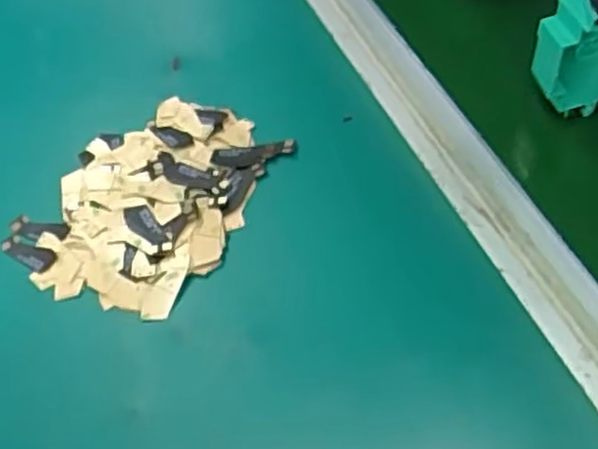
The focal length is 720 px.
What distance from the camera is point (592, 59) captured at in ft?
1.226

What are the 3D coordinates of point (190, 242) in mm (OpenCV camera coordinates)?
(-55, 9, 367)

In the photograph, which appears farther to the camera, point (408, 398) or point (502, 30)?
point (502, 30)

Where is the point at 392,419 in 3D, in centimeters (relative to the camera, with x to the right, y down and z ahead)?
(4.2, 8.6, 32.2)

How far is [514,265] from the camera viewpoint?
13.80 inches

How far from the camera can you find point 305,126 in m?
0.415

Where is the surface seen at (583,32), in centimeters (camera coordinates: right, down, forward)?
(14.0, -9.4, 35.4)

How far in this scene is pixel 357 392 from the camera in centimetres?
32.8

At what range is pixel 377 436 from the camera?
0.319m

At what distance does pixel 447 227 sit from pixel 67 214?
0.665 ft

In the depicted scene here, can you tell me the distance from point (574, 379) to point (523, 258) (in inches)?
2.52

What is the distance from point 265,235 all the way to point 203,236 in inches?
1.26

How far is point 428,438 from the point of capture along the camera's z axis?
0.317m

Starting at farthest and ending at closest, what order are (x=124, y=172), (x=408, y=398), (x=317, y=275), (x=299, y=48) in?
(x=299, y=48) > (x=124, y=172) > (x=317, y=275) > (x=408, y=398)

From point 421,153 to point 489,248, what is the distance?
6.9 centimetres

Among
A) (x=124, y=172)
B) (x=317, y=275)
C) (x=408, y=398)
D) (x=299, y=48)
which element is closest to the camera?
(x=408, y=398)

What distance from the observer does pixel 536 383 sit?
0.317 m

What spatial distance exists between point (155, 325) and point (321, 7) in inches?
9.43

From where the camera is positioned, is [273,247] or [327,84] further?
[327,84]

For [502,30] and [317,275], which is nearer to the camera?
[317,275]

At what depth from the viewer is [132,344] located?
0.344m

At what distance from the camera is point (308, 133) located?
41.2 cm
